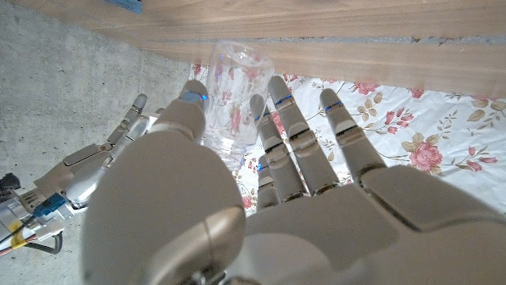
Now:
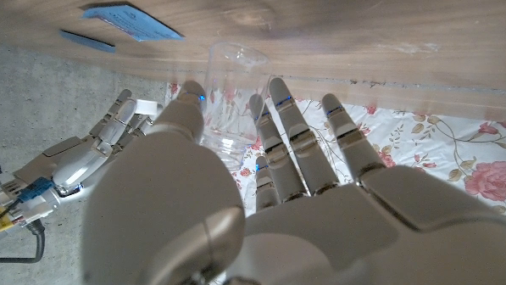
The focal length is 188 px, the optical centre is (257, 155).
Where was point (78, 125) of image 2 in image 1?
[105, 101]
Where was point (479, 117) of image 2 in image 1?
out of view
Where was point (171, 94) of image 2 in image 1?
[194, 75]
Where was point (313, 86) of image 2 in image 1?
[356, 54]
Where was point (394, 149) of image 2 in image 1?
[442, 140]
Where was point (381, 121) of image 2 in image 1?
[429, 107]
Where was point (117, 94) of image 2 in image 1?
[143, 72]
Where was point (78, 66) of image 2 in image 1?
[107, 41]
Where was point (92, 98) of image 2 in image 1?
[119, 75]
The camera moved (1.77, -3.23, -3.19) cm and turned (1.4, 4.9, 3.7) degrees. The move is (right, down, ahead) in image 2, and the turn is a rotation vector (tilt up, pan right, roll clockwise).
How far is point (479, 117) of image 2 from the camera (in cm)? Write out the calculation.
Same point in image 1: out of view, so can't triangulate
Estimated depth ≈ 36.5 cm
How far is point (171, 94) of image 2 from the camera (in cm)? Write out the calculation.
Same point in image 1: (194, 75)
Lens distortion: small, but non-square pixels can throw off triangulation
Estimated depth ≈ 85.3 cm
